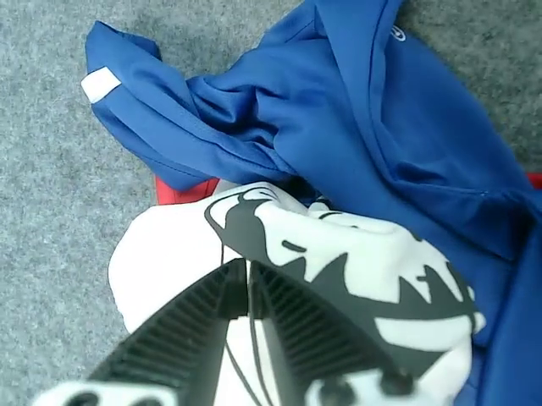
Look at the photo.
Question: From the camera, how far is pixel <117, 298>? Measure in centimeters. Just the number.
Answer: 19.3

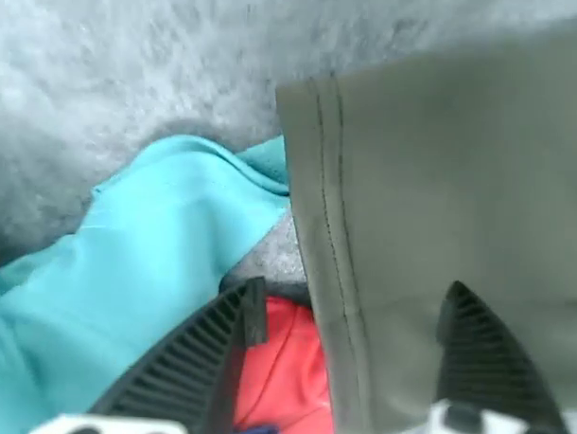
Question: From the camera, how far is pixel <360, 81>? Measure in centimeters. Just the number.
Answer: 14.7

